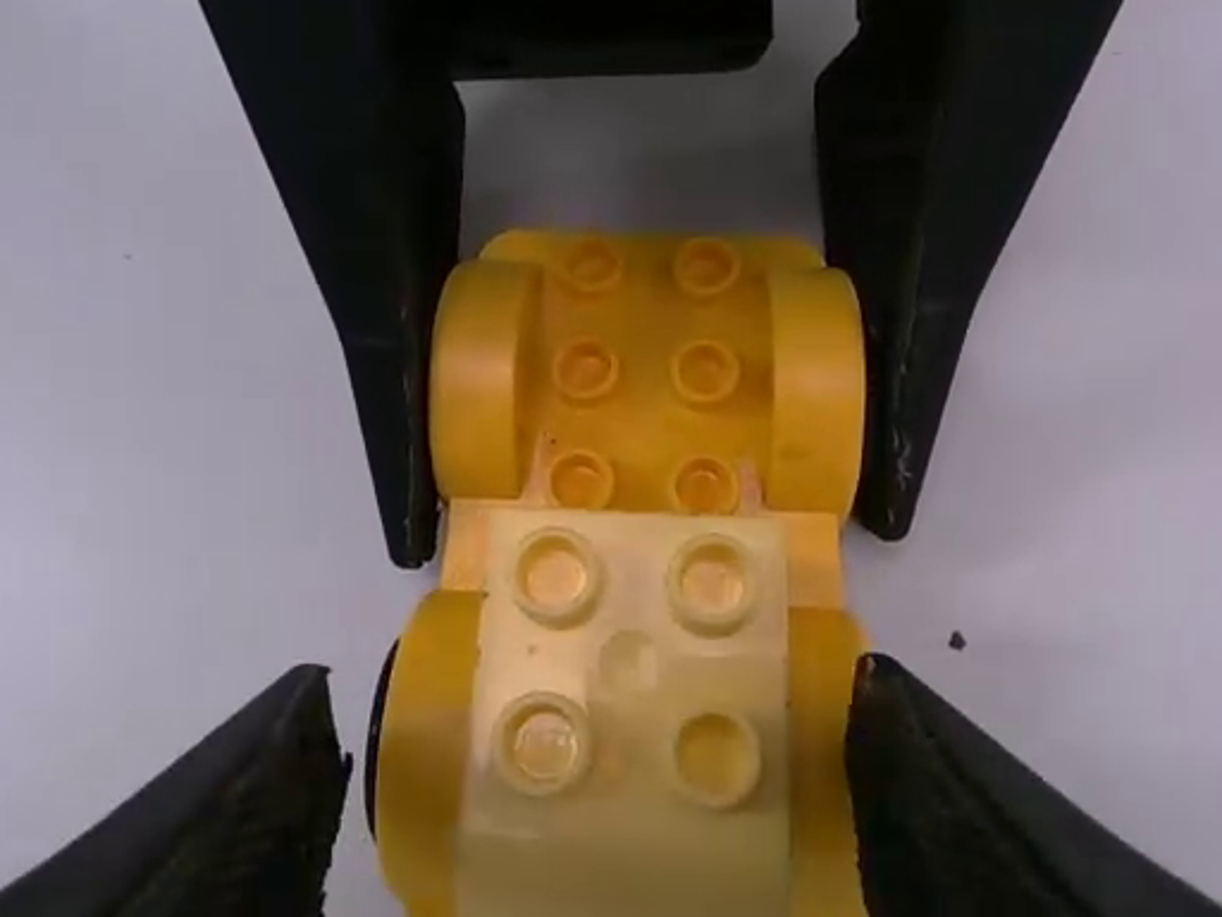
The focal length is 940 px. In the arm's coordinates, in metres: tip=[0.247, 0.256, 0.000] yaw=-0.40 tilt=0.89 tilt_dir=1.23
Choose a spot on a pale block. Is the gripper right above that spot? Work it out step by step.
Pale block: at (631, 705)
Going straight down, the gripper lands at: (600, 720)
Gap right in the image ≈ 0.004 m
Gap up in the image ≈ 0.002 m
Image right, in the arm's axes = (cos(yaw), sin(yaw)) = (cos(-0.40), sin(-0.40)) = (0.921, -0.389)
Image up, in the arm's axes = (-sin(yaw), cos(yaw)) = (0.389, 0.921)
Move = gap right · image right + gap up · image up = 0.004 · (0.921, -0.389) + 0.002 · (0.389, 0.921) = (0.004, 0.000) m
Target = tip + move = (0.247, 0.256) + (0.004, 0.000) = (0.251, 0.256) m
Distance to move = √(0.004² + 0.000²) = 0.004 m
Lined up (within 0.02 m)? 0.004 < 0.02, so yes
